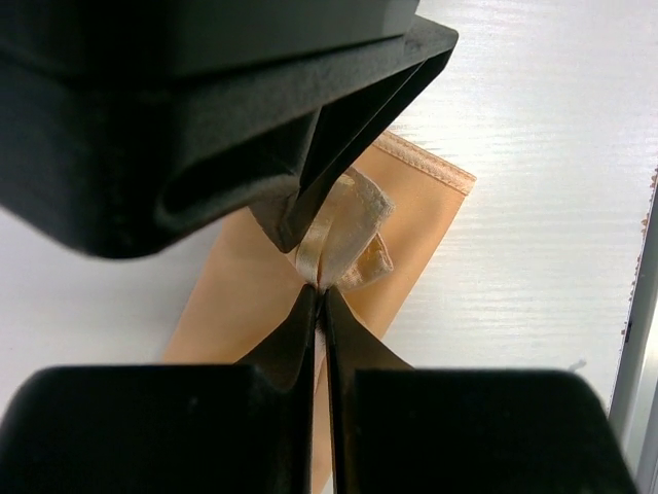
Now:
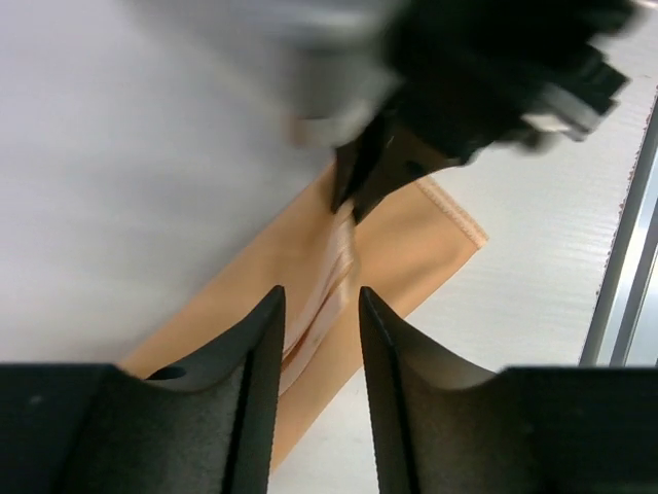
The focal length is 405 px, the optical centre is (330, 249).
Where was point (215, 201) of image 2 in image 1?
[145, 312]
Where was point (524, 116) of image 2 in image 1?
moved
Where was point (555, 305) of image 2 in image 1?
[568, 356]
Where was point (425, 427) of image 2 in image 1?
on the gripper
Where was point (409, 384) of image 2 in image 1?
on the gripper
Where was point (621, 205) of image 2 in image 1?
[644, 221]
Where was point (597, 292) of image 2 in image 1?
[625, 333]
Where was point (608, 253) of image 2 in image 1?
[633, 284]
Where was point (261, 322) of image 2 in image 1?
on the gripper
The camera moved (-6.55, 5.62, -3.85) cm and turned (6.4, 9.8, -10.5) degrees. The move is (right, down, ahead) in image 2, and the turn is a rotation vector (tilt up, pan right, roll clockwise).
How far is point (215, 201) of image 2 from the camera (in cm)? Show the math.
Same point in image 1: (145, 312)
Lens distortion: small
Without the rotation = (145, 312) rotated by (-6.4, -9.8, 10.5) degrees = (34, 322)
Parallax in x = 34 - 215 = -181 px
Pixels from centre = 34 - 330 = -296 px
Depth = (focal length × move right - pixels from centre × move ahead) / parallax = (405 × (-6.55) - (-296) × (-3.85)) / (-181) = (-2652.75 - 1139.6) / (-181) = -3792.35 / (-181) = 21.0 cm
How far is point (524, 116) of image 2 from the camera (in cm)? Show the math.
Same point in image 1: it moved, so can't triangulate
Depth ≈ 9.1 cm
